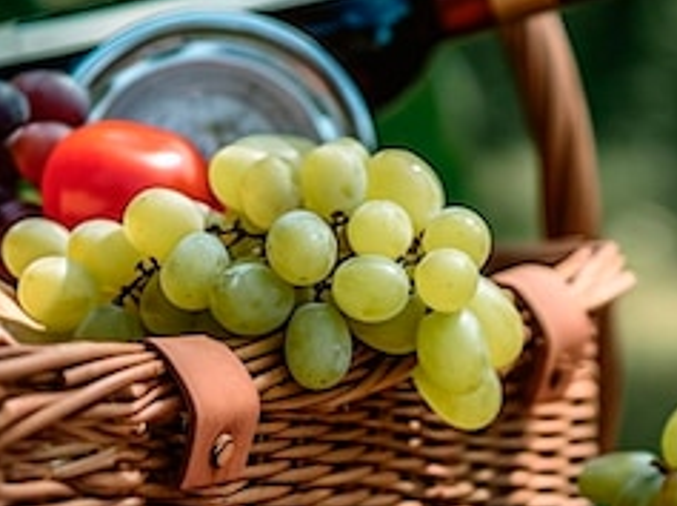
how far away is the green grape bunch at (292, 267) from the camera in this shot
101.0 centimetres
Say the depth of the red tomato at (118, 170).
109.7 centimetres
